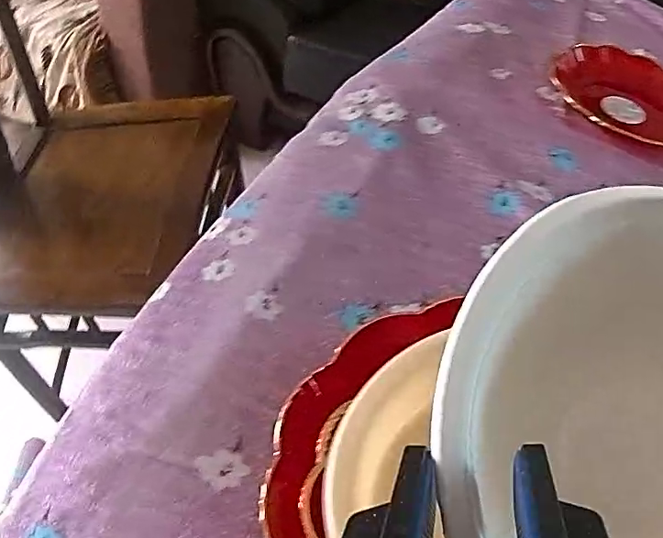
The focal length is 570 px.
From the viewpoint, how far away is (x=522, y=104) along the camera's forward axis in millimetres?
450

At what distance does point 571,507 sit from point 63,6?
180.5 cm

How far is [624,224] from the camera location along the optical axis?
0.142 metres

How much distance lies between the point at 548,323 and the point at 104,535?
0.750 feet

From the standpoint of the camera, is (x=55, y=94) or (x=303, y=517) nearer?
(x=303, y=517)

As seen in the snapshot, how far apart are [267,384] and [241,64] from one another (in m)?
1.265

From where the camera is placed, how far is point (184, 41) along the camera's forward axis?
4.422 feet

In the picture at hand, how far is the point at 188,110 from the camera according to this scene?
912mm

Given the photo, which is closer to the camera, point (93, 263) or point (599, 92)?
point (599, 92)

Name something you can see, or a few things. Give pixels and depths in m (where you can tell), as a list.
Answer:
- red plate [306,440]: 0.240 m
- cream bowl [380,486]

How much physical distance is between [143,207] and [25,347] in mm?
291

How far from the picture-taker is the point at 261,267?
33.8cm

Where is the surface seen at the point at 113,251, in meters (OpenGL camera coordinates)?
(-0.302, 0.028, -0.734)

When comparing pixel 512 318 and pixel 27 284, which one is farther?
pixel 27 284

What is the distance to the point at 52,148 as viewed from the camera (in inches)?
34.94

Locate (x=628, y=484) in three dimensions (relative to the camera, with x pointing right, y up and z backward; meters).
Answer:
(0.088, -0.066, -0.145)

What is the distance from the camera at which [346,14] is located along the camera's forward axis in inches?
49.99

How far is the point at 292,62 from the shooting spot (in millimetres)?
1271
